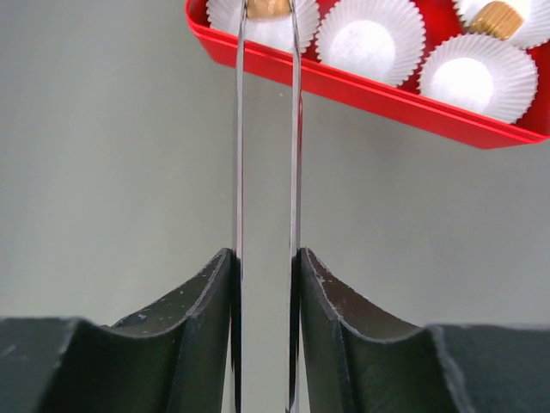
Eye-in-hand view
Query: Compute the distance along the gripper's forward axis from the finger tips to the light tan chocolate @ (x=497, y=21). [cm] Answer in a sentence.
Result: The approach-axis offset between the TCP and the light tan chocolate @ (x=497, y=21) is 16.9 centimeters.
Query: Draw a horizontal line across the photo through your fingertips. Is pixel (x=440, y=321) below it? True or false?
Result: True.
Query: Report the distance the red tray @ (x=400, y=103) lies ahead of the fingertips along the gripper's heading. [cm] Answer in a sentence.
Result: Along the tool axis, the red tray @ (x=400, y=103) sits beyond the tool tip by 11.6 centimeters.
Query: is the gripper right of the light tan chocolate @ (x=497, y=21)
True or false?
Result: False.
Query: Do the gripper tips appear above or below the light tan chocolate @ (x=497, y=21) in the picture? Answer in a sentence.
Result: The gripper tips appear below the light tan chocolate @ (x=497, y=21) in the picture.
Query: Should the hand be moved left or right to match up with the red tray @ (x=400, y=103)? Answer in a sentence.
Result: Relative to my fingers, the red tray @ (x=400, y=103) is on my right.
